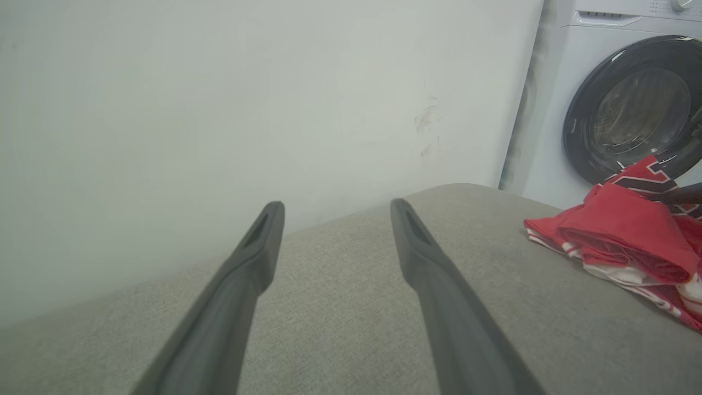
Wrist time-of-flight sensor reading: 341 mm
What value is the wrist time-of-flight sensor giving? 341 mm
How far back from the lens is the spot at (628, 305), in inches? Round it. Tell me briefly. Maybe 10 inches.
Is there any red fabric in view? Yes, there is a pile of red fabric on the right.
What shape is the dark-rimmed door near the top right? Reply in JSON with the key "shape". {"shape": "round"}
What is the depth value of the spot near (624, 235), in inches? Round it. Tell me briefly. About 11 inches from the camera.
Say the depth of the white washing machine near (613, 99). Report lengths in inches. Round it. Answer in a sentence. I'd estimate 33 inches.
Estimate how far from the lens the pale wall near (219, 109) is. Report lengths in inches. Round it. Answer in a sentence. That's 17 inches.
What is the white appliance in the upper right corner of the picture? A washing machine
